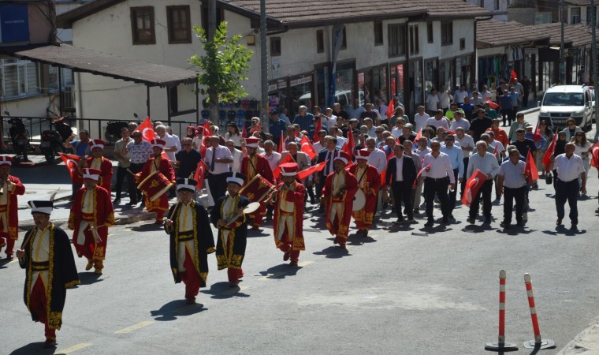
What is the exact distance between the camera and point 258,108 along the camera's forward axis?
31078 mm

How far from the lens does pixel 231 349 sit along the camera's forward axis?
11477 mm

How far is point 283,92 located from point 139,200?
36.6ft

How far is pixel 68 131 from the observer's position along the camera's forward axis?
26984mm

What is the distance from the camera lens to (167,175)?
1947 cm

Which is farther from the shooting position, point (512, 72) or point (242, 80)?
point (512, 72)

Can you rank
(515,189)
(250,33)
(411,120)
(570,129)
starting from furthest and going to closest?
(411,120) → (250,33) → (570,129) → (515,189)

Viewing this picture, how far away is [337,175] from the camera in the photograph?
1773 centimetres

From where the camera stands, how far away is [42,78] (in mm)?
45281

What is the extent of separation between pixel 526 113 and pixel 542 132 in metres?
22.8

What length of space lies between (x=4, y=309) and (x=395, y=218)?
389 inches

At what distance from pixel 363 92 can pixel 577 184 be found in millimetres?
18894

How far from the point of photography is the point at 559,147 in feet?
77.4

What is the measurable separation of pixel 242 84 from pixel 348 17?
5.25 metres

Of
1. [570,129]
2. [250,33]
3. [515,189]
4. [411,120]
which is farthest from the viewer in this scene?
[411,120]

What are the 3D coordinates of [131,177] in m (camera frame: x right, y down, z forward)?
(-3.38, -0.01, 21.55)

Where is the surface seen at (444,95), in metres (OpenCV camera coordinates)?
(5.51, -3.11, 40.91)

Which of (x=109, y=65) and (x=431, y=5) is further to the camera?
(x=431, y=5)

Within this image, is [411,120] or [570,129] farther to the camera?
[411,120]

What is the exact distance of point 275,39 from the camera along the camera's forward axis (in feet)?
106

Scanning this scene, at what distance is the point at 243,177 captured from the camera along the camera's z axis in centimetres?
1502

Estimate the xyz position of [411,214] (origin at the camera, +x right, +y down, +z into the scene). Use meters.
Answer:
(2.17, 0.72, 20.72)

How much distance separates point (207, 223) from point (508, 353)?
14.1 feet
